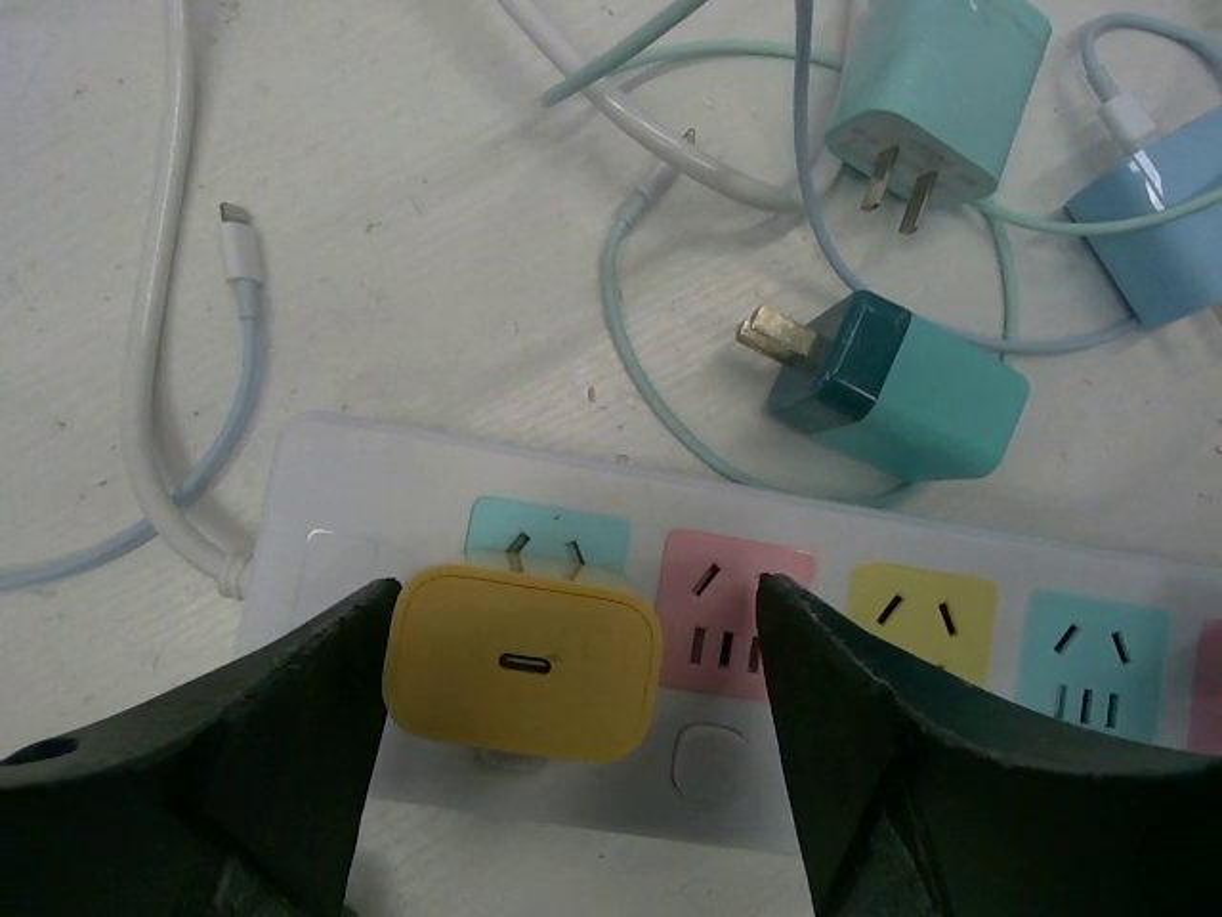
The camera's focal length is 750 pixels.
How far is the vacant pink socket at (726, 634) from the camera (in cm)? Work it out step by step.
Physical size: about 3.3 cm
Endpoints: (717, 693), (743, 539)
Size in pixels = sqrt((743 - 717)^2 + (693 - 539)^2) = 156 px
Depth = focal length * physical size / size in pixels = 750 * 3.3 / 156 = 15.9 cm
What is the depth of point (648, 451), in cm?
19.1
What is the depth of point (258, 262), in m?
0.19
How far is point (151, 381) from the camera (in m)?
0.18
